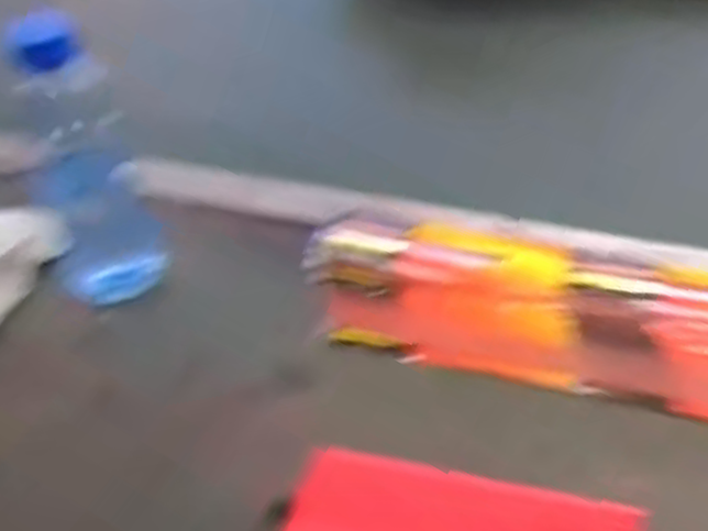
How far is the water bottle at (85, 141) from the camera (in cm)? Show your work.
Opposite edges: (34, 11), (125, 303)
Physical size ≈ 22.0 cm
Apparent size = √((125 - 34)² + (303 - 11)²) = 306 px
Focal length ≈ 850 px
Distance = focal length × physical size / apparent size = 850 × 22.0 / 306 = 61.1 cm
